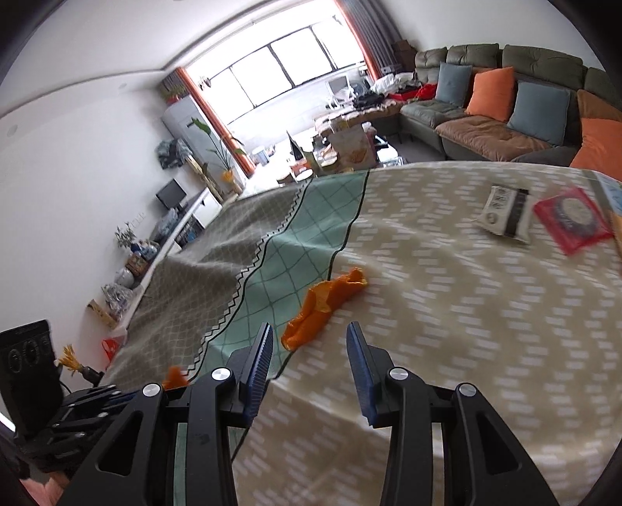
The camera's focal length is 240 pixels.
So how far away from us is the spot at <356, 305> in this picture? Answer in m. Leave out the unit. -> 0.162
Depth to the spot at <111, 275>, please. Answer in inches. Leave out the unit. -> 60.5
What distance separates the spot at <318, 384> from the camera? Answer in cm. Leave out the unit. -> 13.3
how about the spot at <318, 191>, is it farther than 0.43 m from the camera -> No.
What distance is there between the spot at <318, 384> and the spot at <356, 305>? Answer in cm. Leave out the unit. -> 6.0
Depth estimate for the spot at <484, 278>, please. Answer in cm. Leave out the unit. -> 12.6
